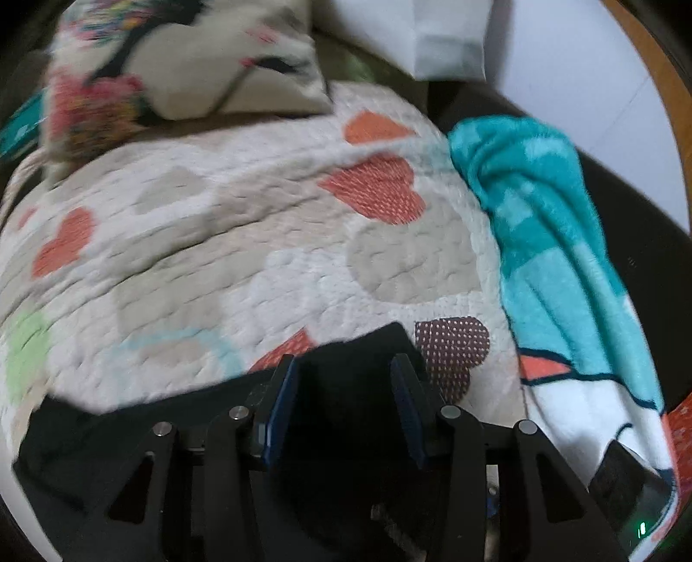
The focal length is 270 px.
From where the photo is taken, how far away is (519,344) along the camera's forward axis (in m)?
0.197

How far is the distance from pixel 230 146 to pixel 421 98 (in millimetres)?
332

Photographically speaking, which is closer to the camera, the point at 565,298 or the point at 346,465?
the point at 346,465

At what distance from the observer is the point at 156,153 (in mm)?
197

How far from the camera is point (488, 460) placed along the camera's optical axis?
63 millimetres

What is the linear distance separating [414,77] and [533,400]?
0.418 meters

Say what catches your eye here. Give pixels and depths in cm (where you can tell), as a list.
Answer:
- black pants [346, 389]
- quilt [260, 242]: 19.2 cm
- printed cushion [182, 65]

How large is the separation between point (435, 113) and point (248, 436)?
0.484m

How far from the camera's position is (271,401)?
0.084 metres

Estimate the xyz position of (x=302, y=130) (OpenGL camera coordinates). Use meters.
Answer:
(-0.046, 0.174, -0.247)

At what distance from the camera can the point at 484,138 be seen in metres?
0.226

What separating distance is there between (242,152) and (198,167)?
0.045 m

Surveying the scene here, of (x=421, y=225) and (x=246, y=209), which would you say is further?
(x=421, y=225)

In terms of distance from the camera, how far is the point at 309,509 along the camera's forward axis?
11.8cm

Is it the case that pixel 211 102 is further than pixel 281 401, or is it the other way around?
pixel 211 102

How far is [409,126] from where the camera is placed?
0.995 ft

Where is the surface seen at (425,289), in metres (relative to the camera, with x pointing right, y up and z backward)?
(0.065, 0.001, -0.208)

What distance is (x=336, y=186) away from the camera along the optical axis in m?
0.221
